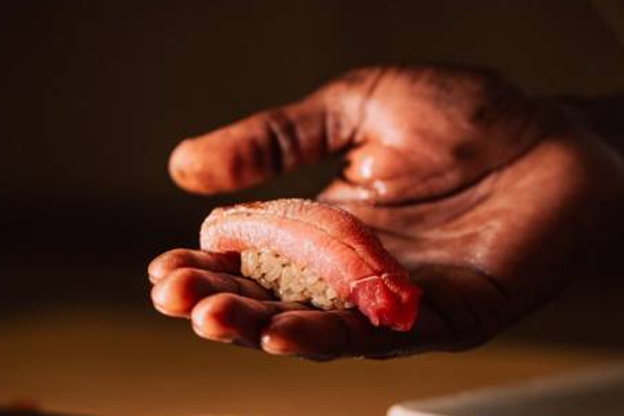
1. Let me know the depth of the tuna slice. Roughly is fine. Don't use digits.
twenty-three inches
2. How much distance separates the camera from the sushi rice? Roughly is fine. Don't use digits.
twenty-three inches
